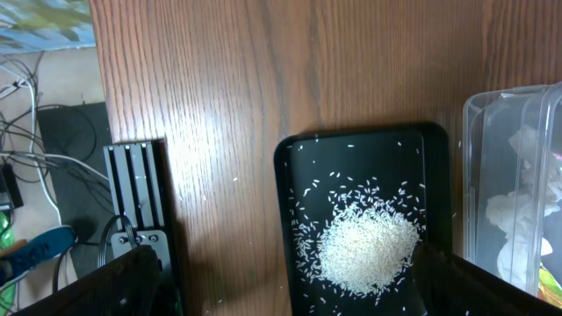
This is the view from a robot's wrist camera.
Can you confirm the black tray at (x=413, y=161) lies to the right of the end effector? yep
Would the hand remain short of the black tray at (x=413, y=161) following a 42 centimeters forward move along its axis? nope
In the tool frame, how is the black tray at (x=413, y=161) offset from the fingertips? 15.8 centimeters right, 8.3 centimeters down and 23.6 centimeters forward
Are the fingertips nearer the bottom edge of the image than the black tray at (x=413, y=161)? yep
